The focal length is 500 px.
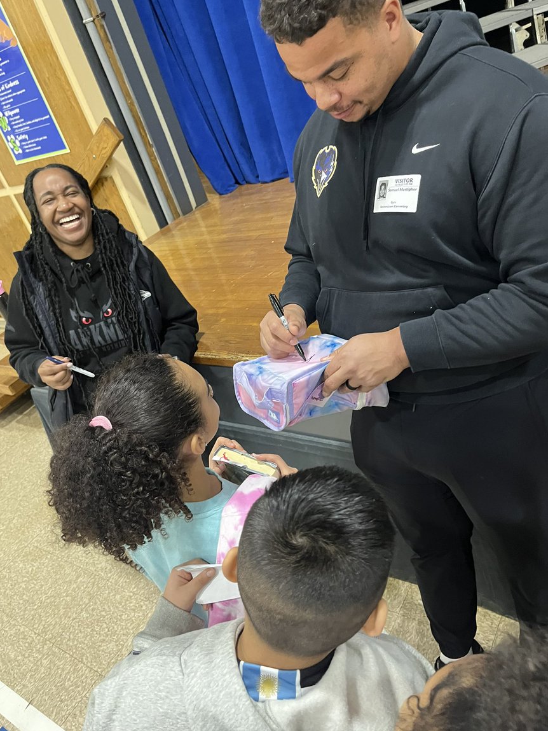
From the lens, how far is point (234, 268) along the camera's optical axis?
2.42 meters

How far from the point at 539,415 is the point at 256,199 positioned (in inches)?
109

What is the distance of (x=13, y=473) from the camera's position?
286cm

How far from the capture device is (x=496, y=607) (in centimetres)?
155

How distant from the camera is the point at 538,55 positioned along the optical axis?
300 cm

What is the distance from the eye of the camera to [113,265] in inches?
66.0

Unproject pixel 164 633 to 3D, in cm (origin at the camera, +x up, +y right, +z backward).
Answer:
(-51, -21, -95)

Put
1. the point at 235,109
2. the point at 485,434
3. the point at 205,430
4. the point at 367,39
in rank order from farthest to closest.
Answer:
the point at 235,109 > the point at 205,430 > the point at 485,434 > the point at 367,39

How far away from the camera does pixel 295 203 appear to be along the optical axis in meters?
1.06

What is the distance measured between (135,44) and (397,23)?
2898mm

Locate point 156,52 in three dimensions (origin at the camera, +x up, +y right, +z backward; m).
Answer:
(2.11, -0.80, -3.35)

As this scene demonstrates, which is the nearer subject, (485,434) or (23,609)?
(485,434)

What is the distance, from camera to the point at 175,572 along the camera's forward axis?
3.35ft

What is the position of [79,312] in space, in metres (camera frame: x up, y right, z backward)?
(0.18, -0.65, -1.67)

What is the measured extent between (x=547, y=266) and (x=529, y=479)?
16.9 inches

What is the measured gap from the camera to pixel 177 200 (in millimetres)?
3454

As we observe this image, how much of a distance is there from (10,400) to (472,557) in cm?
320

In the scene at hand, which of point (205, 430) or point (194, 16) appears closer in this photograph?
point (205, 430)

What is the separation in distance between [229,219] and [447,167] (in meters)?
2.52

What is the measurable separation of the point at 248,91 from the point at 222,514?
2.91 metres

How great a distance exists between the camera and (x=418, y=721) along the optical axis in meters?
0.55

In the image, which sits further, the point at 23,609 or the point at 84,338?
the point at 23,609

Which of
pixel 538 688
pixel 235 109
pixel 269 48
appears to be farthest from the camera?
pixel 235 109
